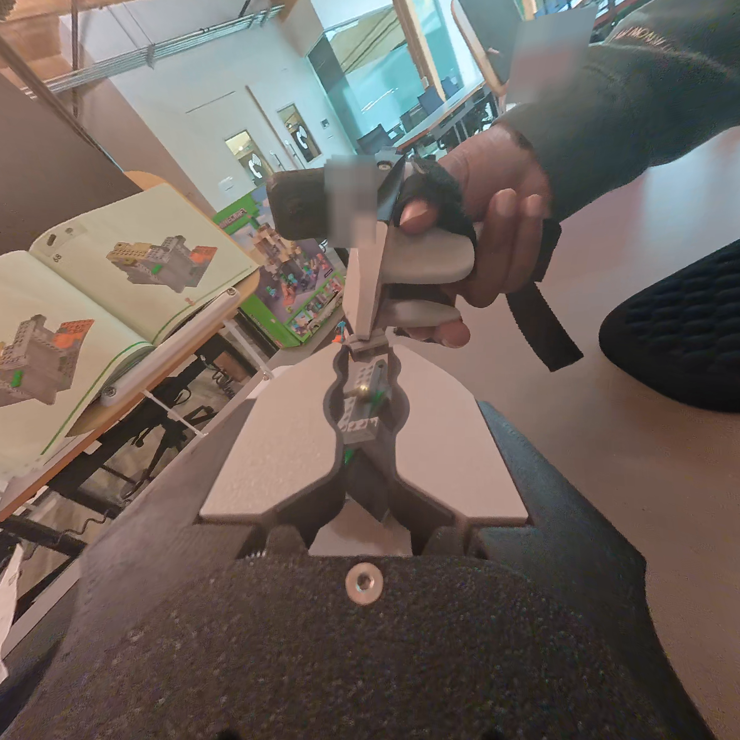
**What is the depth value of the green toy box at <292, 296>?
A: 61.5 cm
B: 101.7 cm**
A

**Find the distance between the small grey brick assembly at <360, 404> and the camera.
A: 85.7 cm
B: 22.1 cm
C: 168.7 cm
D: 43.6 cm**
B

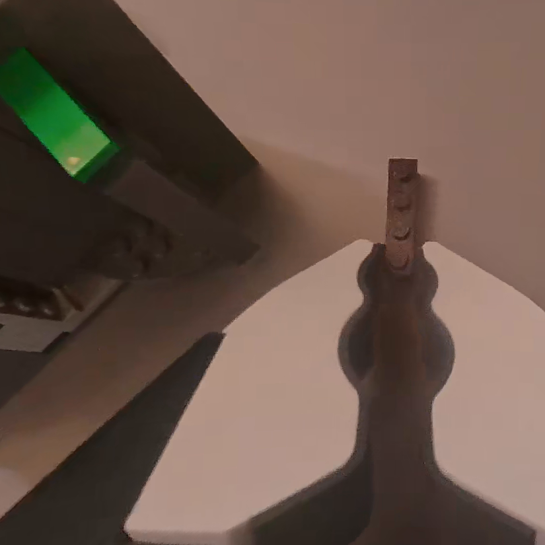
**What is the depth value of the spot at <3, 360>?
A: 16.0 cm
B: 33.8 cm
C: 71.3 cm
D: 7.6 cm**
A

**Find the distance between the spot at <156, 271> and the camera.
A: 15.9 cm
B: 4.9 cm
C: 8.8 cm
D: 28.7 cm**
A

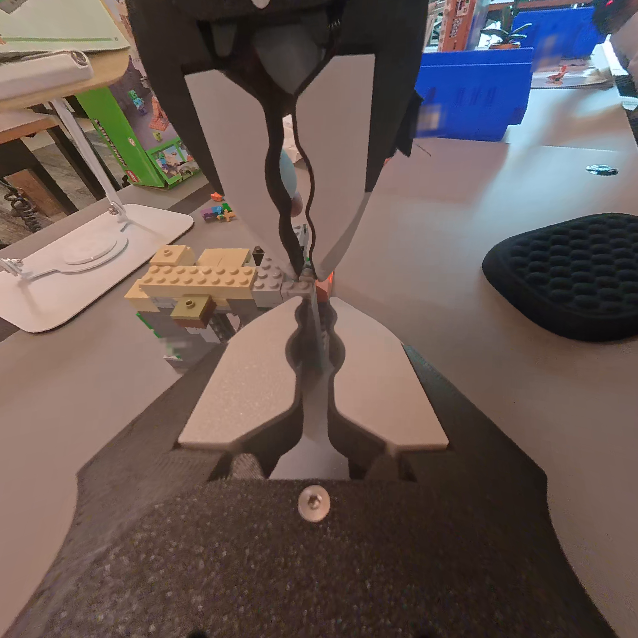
**What is the depth value of the brick model at <193, 293>?
A: 42.9 cm
B: 15.1 cm
C: 25.4 cm**
B

**Find the distance between the grey counter at <449, 241> and the camera.
A: 30.3 cm
B: 124.5 cm
C: 48.5 cm
D: 77.7 cm**
A

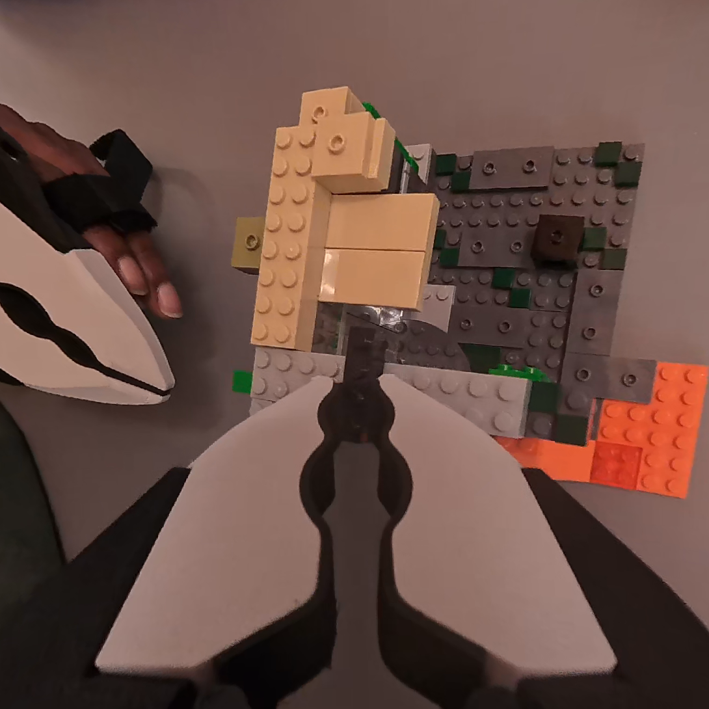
**What is the depth value of the spot at <468, 283>?
A: 46.9 cm
B: 23.1 cm
C: 16.2 cm
D: 32.9 cm**
B

**Find the distance between the spot at <504, 167> and the camera.
A: 22.7 cm
B: 13.2 cm**
A

